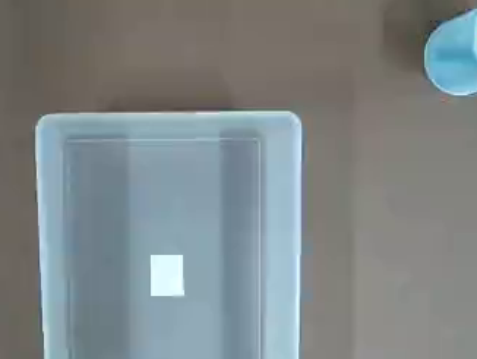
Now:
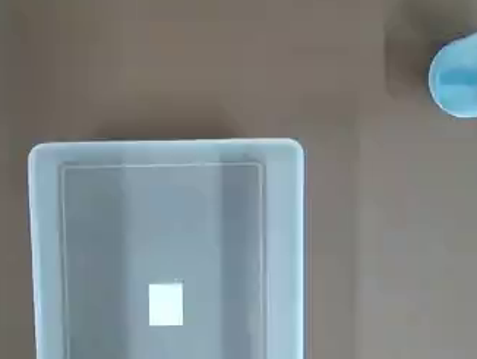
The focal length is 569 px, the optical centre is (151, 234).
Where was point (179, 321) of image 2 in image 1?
[180, 292]
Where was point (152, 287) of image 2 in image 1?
[154, 259]
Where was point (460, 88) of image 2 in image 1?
[454, 65]
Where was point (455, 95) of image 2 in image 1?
[449, 72]
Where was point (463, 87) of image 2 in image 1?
[457, 64]
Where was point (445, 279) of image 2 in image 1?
[438, 252]
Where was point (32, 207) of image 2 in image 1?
[39, 178]
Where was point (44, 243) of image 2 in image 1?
[50, 214]
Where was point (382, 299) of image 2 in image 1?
[377, 272]
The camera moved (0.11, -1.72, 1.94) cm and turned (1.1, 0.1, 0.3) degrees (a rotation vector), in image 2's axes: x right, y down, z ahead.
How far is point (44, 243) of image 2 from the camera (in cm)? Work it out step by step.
Same point in image 1: (50, 214)
Lens distortion: small
Corrected for the turn = (50, 214) rotated by (-1.1, -0.1, -0.3) degrees = (49, 225)
Disparity in y = 225 - 243 = -18 px
Pixels from centre = 225 - 234 = -9 px
Depth = (focal length * move down - pixels from centre * move ahead) / disparity = (569 * (-1.72) - (-9) * 1.94) / (-18) = (-978.68 - (-17.46)) / (-18) = -961.22 / (-18) = 53.4 cm
